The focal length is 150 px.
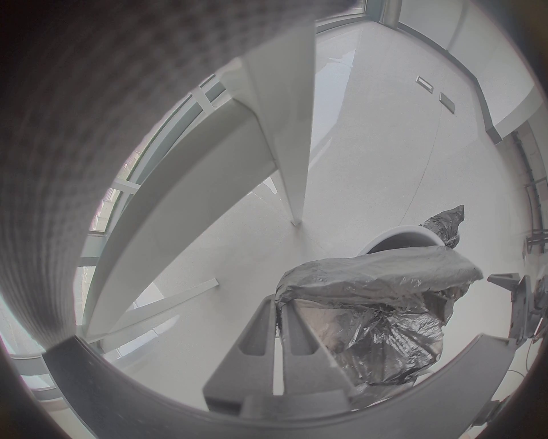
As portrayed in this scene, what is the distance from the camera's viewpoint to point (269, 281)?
418 mm

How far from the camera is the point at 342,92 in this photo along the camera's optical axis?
1.477 ft

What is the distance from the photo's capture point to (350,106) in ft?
1.438

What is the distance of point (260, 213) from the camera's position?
1.458 ft

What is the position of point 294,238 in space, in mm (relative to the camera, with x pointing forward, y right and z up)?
(421, 59, -54)

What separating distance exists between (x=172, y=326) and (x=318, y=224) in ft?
2.292

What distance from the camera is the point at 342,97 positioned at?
17.64 inches

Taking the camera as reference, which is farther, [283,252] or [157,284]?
[157,284]

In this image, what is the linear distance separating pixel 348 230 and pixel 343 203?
0.082 meters

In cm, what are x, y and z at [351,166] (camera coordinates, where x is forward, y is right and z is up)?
(41.6, 24.5, 16.8)

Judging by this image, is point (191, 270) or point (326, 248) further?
point (191, 270)

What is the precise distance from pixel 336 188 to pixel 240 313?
1.624ft

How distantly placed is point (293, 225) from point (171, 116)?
695mm

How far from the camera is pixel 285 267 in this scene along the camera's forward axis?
1.365ft

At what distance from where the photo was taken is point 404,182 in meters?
0.380

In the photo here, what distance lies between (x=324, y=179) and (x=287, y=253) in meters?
0.248

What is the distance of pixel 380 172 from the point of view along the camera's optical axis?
0.398 meters

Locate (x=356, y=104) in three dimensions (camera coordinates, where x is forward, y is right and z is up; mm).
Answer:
(436, 321, 450)

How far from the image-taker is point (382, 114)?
0.415 metres

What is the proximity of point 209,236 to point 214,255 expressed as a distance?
0.065 meters

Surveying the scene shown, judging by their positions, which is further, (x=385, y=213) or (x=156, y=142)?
(x=156, y=142)
